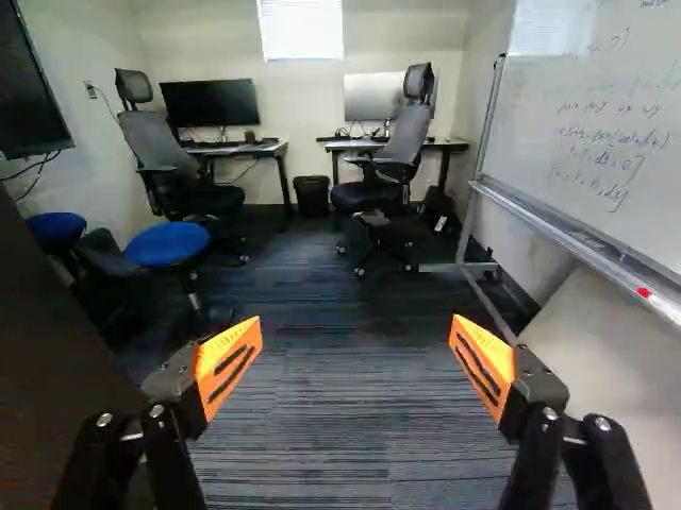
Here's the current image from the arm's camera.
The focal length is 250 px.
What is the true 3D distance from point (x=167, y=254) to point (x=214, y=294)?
0.69 m
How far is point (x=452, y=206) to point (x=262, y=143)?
1.95 m
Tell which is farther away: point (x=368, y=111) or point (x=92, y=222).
point (x=368, y=111)
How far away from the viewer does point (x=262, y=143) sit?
2.49 m
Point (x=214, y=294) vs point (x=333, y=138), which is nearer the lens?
point (x=214, y=294)
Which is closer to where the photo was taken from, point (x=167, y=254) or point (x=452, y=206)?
point (x=167, y=254)
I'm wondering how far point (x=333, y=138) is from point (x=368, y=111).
0.44 m
